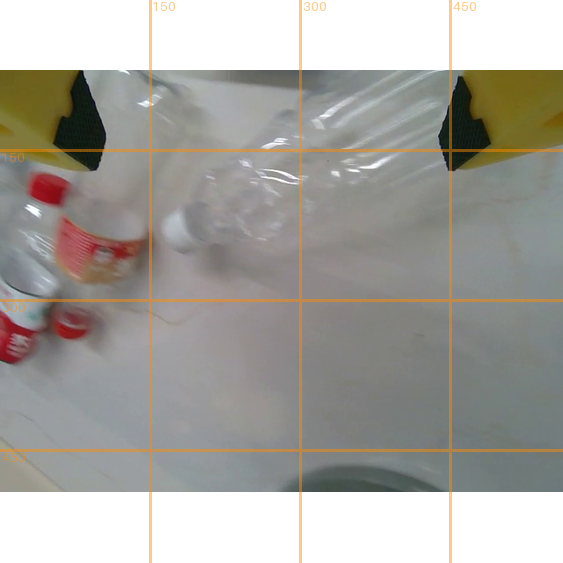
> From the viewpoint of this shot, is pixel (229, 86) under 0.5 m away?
yes
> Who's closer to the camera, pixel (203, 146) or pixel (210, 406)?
Pixel (203, 146) is the nearer one.
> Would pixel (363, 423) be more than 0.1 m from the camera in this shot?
yes
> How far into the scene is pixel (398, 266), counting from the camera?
Somewhere near 0.219 m.
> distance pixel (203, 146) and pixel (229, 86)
Approximately 0.046 m.
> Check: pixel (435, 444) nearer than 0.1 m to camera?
no
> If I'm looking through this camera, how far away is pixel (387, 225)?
0.217 m, roughly.
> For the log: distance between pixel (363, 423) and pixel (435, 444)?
Roughly 0.048 m in a straight line.
